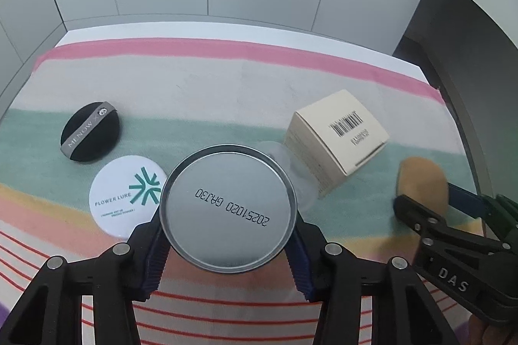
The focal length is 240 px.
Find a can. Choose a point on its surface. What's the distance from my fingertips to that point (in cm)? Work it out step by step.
Where the fingertips would meet: at (224, 205), depth ≈ 13.1 cm
Can: at (227, 207), depth ≈ 9.3 cm
Forward = object depth − fingertip depth = 9.3 − 13.1 = -3.8 cm
Right of the fingertips ≈ 0.1 cm
Down from the fingertips ≈ -0.9 cm
Total distance = √(forward² + right² + down²) = √((-3.8)² + 0.1² + (-0.9)²) = 3.9 cm
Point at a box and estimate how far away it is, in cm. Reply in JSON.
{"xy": [334, 135], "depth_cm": 13.0}
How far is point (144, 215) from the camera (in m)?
0.131
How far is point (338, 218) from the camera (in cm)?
14.7
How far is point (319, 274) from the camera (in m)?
0.067
